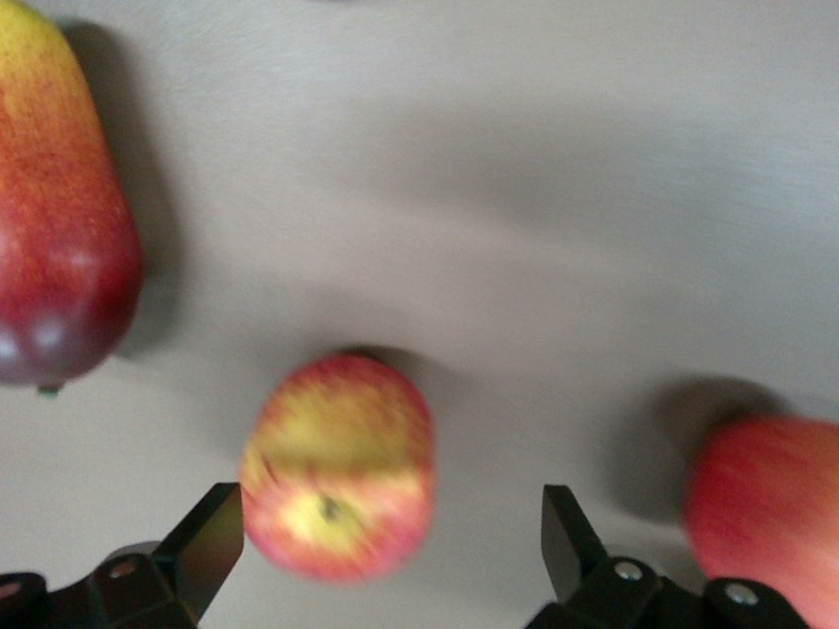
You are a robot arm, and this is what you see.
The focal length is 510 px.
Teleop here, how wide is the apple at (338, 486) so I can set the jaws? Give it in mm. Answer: about 63mm
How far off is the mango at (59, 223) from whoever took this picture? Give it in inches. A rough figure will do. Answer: about 6in
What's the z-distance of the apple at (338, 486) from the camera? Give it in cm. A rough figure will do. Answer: about 16cm
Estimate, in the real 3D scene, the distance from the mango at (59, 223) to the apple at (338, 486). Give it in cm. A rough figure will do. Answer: about 11cm
